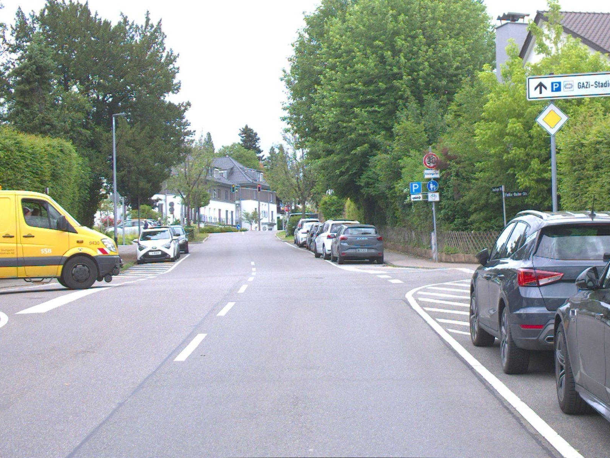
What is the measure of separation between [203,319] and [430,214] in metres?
35.2

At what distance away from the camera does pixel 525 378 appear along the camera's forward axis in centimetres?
1217

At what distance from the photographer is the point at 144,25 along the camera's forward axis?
6471cm

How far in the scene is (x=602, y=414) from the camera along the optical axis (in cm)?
869

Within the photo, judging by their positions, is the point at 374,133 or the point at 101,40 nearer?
the point at 101,40

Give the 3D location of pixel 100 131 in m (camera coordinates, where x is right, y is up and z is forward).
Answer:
(-9.38, 4.43, 60.09)

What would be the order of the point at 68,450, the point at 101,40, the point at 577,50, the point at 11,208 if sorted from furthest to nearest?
the point at 101,40
the point at 577,50
the point at 11,208
the point at 68,450

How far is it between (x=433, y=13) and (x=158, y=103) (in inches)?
573

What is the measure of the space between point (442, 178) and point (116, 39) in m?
17.9

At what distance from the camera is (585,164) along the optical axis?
26.0 m

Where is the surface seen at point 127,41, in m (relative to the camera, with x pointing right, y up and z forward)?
(-8.57, 8.97, 63.05)

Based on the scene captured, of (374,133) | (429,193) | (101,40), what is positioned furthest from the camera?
(374,133)

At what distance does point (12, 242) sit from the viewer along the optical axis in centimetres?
2945

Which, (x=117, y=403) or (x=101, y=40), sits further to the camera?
(x=101, y=40)

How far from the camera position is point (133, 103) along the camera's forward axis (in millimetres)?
61611

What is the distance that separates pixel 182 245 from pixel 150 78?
9.87 m

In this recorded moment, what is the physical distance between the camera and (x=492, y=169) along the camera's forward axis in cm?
4755

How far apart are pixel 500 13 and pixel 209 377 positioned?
2356 inches

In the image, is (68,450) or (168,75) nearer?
(68,450)

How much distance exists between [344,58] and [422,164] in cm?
1350

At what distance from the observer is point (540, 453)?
8.43 m

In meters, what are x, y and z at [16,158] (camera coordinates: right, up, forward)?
(-9.45, 2.30, 42.93)

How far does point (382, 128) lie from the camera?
63.7 meters
